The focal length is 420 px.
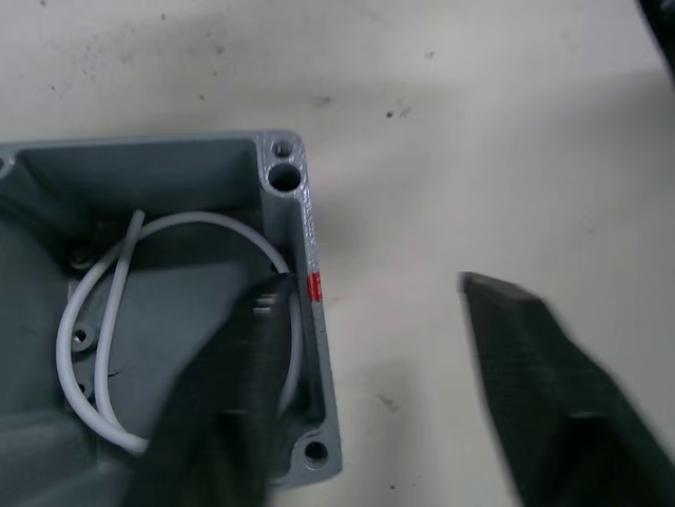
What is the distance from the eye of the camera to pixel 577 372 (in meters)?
0.063

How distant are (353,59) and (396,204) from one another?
0.064 metres

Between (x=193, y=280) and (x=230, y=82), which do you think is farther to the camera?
(x=230, y=82)

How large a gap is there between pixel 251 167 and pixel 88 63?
0.303ft

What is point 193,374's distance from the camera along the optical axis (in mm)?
64

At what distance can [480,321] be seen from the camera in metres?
0.088

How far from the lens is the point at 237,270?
12.1 cm

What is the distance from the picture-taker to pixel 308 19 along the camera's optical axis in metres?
0.163

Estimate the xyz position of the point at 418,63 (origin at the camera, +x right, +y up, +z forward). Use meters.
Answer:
(0.031, 0.074, 0.163)

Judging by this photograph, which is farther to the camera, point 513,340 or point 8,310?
point 8,310

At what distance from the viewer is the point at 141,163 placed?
101mm

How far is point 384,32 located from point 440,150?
58mm

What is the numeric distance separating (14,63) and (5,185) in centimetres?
8.0

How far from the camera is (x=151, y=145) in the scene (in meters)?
0.094

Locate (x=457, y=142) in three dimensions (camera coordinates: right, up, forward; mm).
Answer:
(43, 40, 152)

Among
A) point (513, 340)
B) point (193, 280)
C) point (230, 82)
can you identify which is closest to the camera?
point (513, 340)

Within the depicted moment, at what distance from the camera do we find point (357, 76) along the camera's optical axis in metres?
0.157

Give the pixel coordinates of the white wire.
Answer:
(107,335)
